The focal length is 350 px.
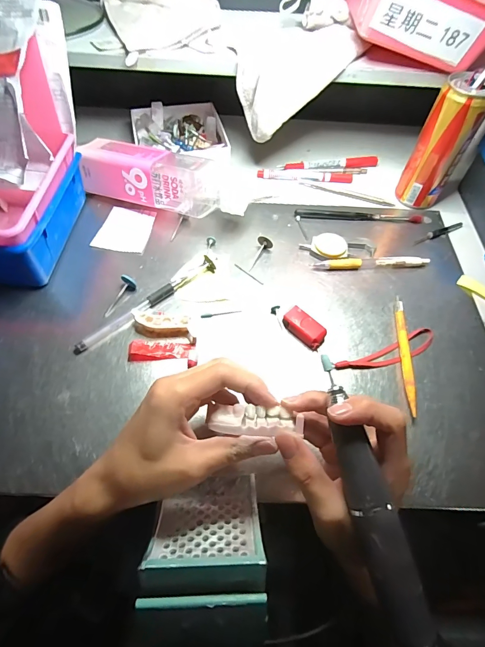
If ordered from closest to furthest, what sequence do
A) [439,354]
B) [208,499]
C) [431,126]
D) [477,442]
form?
[208,499] < [477,442] < [439,354] < [431,126]

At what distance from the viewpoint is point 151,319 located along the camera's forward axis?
34.4 centimetres

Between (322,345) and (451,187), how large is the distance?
34.7cm

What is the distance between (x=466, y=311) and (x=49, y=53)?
517mm

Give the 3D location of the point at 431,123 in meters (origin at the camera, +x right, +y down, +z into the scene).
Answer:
(0.219, -0.231, 0.407)

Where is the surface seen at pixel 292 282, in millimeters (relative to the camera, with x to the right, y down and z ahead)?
(57, -47, 397)

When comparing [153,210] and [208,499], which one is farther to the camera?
[153,210]

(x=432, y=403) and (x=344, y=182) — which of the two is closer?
(x=432, y=403)

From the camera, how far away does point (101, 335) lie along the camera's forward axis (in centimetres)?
34.5

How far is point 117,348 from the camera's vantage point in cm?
34.1

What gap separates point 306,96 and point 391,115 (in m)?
0.285

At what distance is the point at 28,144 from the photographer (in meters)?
0.336

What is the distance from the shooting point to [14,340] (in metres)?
0.334

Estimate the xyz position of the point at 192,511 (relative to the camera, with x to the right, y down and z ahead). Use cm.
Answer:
(-3.7, 13.8, 25.8)

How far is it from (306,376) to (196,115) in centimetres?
44.2

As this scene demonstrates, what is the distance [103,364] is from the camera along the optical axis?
331 millimetres

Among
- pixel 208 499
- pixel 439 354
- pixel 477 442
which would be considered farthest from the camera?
pixel 439 354

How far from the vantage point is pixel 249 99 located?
16.47 inches

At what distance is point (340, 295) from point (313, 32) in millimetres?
314

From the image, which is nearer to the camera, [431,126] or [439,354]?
[439,354]

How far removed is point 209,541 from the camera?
232mm

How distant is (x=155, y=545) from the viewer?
0.224m

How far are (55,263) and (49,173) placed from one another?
3.59 inches
